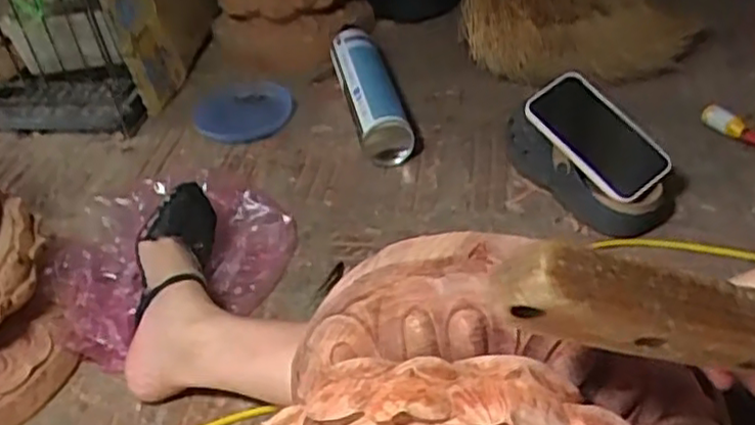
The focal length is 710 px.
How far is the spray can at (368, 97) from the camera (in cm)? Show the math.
Opposite edges: (343, 29), (397, 166)
Real size ~ 18.9 cm
Size in the image = sqrt((397 - 343)**2 + (166 - 29)**2) = 147 px
Depth = focal length * real size / size in the image = 710 * 18.9 / 147 = 91.3 cm
